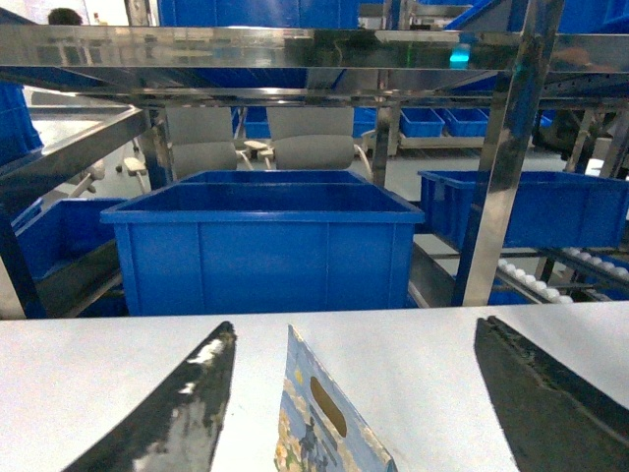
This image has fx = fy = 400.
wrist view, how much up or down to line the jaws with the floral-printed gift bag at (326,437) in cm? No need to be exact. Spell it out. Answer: down seventeen centimetres
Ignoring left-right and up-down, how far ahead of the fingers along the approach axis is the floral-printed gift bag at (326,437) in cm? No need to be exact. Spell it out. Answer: eight centimetres
